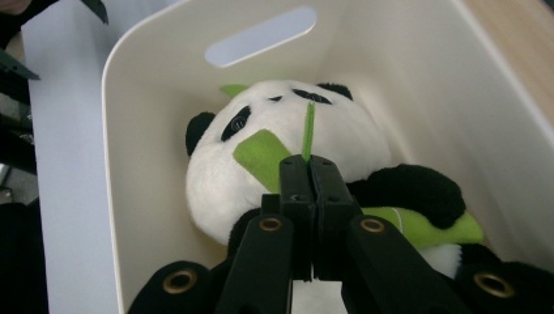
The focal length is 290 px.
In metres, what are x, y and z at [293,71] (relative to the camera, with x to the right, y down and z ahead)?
(0.014, -0.074, 0.246)

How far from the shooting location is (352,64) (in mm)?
249

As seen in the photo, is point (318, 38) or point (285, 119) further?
point (318, 38)

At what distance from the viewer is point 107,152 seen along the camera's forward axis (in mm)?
146

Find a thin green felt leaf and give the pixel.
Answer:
[306,131]

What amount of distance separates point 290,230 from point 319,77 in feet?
0.72

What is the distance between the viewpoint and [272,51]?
21.5 centimetres

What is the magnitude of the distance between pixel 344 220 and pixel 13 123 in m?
1.67

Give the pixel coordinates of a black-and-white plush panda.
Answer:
[288,118]

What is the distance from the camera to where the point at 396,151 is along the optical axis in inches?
9.73

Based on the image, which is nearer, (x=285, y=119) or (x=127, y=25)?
(x=285, y=119)

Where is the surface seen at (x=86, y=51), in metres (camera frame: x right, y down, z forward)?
(-0.258, -0.143, 0.383)

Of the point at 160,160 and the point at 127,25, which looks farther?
the point at 127,25

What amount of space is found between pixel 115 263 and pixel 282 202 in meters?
0.10

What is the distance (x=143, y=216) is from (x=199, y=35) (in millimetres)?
116

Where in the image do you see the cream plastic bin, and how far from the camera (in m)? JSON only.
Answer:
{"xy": [150, 98], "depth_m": 0.191}

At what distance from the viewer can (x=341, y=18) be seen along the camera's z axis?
207mm

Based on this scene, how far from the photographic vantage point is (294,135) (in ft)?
0.46

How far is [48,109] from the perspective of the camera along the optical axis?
37.2cm

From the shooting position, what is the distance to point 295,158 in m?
0.11
